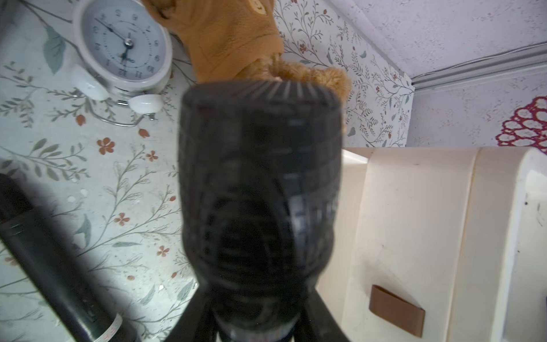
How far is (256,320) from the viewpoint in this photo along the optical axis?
0.061 metres

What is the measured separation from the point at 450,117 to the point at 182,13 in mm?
723

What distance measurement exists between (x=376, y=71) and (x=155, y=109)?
0.463m

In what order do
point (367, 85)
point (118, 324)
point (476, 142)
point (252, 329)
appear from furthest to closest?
point (476, 142) → point (367, 85) → point (118, 324) → point (252, 329)

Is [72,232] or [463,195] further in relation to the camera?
[72,232]

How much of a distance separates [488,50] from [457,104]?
12.9 centimetres

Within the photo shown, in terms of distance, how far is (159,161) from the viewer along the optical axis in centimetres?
22.6

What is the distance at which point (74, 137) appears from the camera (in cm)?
18.0

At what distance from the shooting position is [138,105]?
0.599 feet

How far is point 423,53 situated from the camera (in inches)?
20.32

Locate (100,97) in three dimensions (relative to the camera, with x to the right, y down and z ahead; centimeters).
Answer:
(-16.0, -6.4, 16.7)

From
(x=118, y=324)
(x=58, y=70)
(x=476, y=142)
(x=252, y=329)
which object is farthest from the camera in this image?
(x=476, y=142)

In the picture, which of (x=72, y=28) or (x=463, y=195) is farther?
(x=72, y=28)

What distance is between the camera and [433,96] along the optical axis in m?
0.613

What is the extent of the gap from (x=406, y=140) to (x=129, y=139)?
637mm

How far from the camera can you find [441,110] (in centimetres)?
60.3

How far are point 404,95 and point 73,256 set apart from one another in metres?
0.703

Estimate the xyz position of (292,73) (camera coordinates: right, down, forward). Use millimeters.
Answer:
(21, -111, 236)

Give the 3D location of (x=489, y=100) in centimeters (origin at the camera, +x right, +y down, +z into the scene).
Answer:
(54.7, -16.9, 53.3)

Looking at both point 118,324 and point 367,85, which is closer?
point 118,324

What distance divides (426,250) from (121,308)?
0.319 metres

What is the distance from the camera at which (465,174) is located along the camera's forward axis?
15.3cm

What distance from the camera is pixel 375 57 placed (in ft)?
1.460
